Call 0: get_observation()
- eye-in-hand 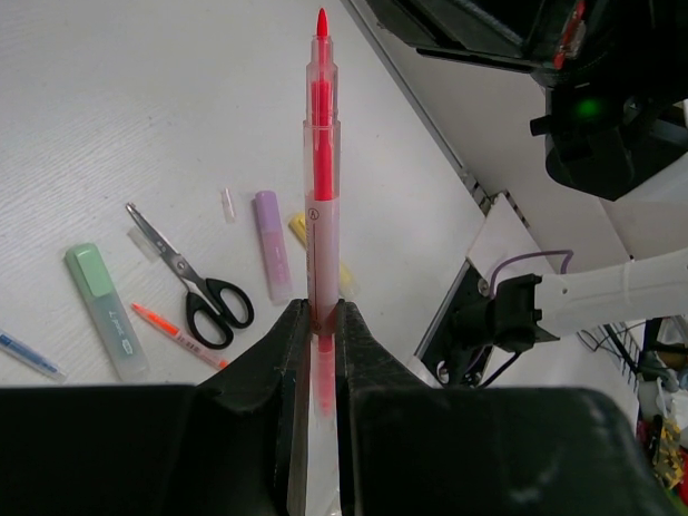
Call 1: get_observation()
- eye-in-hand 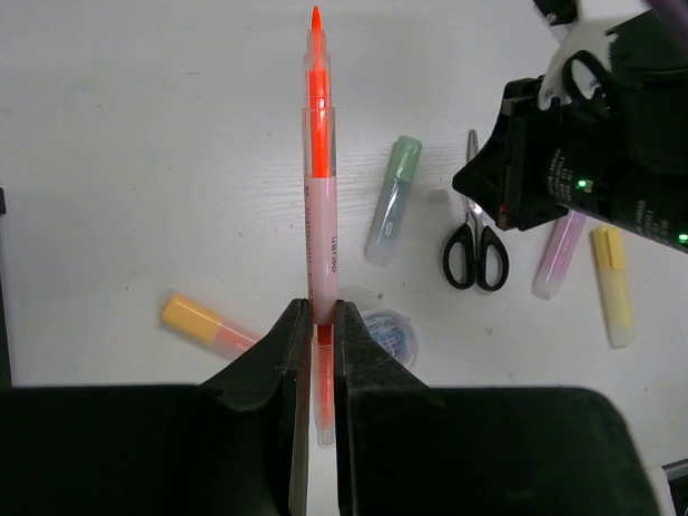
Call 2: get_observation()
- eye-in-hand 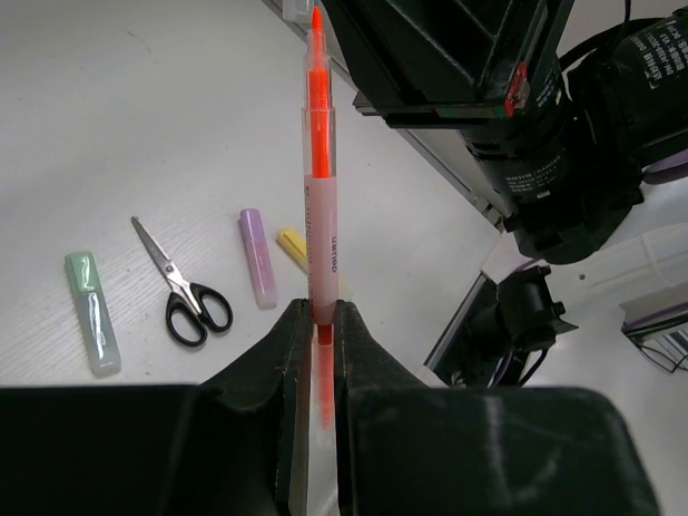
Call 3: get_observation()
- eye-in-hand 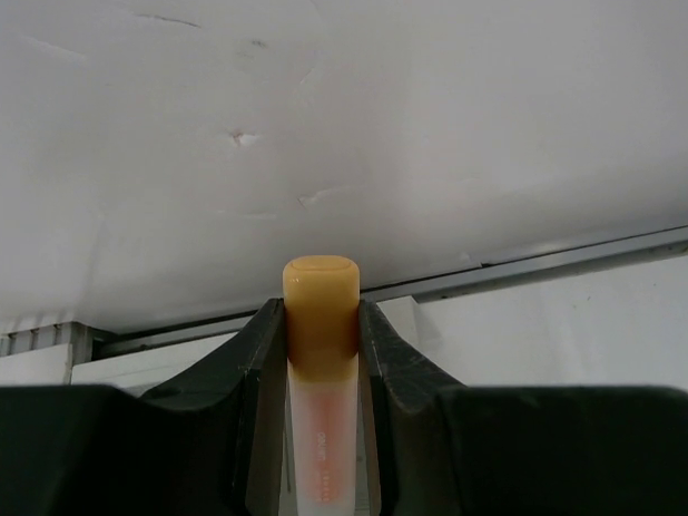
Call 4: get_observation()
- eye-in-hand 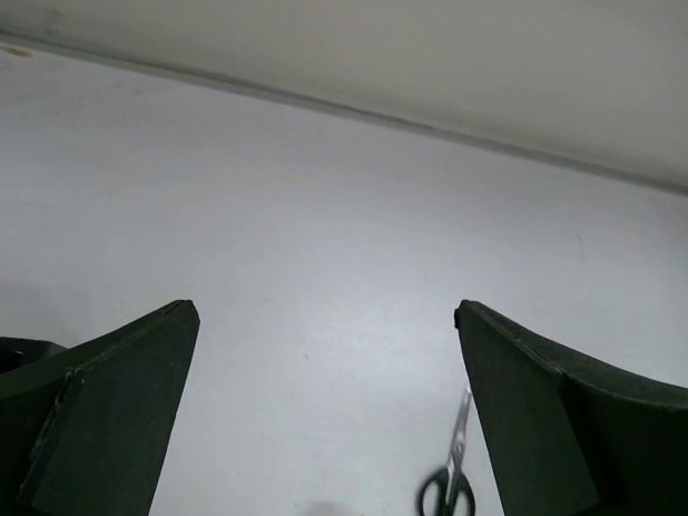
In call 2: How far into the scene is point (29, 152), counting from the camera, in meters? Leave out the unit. 0.444
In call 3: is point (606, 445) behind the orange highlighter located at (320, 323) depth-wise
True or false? false
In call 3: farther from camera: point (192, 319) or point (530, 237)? point (192, 319)
